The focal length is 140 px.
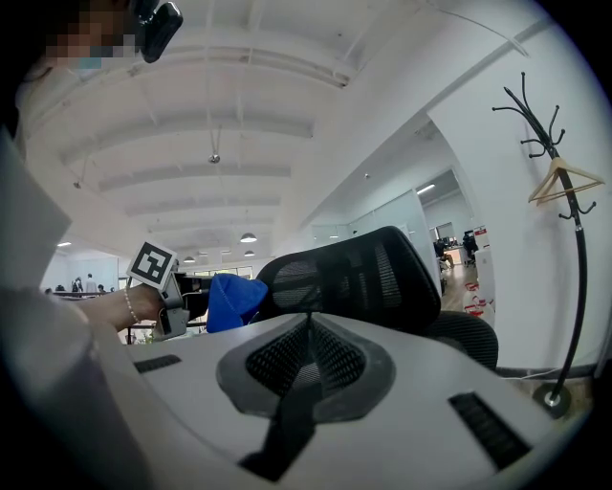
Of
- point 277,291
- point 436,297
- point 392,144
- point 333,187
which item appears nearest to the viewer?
point 436,297

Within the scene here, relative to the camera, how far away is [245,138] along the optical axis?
2.171 meters

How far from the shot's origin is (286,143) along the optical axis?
2.703m

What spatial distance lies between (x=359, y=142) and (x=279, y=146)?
2.009 meters

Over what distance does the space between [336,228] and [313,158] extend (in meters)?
2.528

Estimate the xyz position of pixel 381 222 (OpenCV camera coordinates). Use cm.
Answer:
(185.5, -55.3, 356.5)

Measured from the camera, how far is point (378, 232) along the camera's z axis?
22.4 centimetres

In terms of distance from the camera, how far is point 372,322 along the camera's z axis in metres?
0.195

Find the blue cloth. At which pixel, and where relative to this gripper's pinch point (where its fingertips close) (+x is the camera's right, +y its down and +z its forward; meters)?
[235,299], offset (-0.142, 0.058, 0.153)

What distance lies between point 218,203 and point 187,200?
98.5cm

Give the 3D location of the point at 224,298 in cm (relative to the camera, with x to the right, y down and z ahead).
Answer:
(-15.7, 10.0, 23.3)

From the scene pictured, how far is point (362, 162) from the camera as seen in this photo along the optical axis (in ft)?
4.903

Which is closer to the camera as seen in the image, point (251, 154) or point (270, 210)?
point (251, 154)

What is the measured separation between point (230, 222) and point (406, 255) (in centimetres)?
592.6

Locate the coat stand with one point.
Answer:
(563, 190)

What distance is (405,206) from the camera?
287.9 cm

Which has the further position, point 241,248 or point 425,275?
point 241,248

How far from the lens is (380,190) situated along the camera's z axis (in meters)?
3.391

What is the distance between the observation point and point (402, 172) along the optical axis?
2769 millimetres
